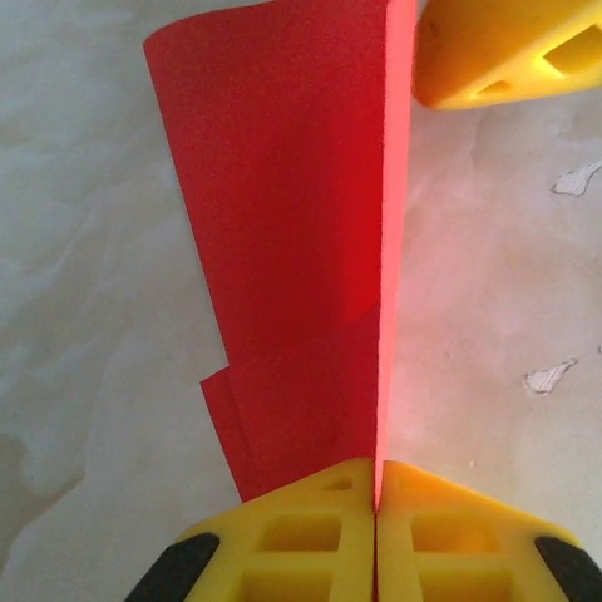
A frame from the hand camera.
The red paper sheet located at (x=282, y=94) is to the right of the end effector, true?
no

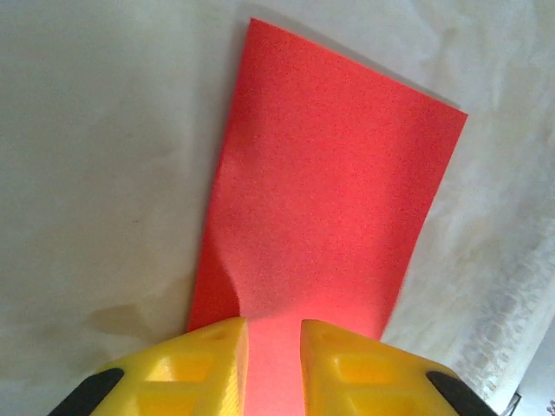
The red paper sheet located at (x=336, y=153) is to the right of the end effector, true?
yes

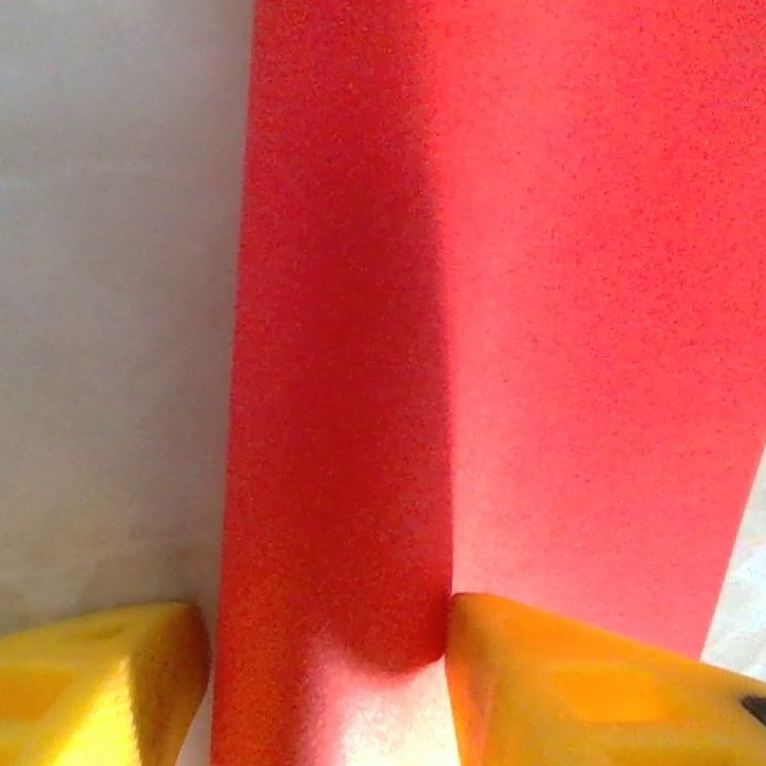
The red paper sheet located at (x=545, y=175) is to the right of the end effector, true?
yes

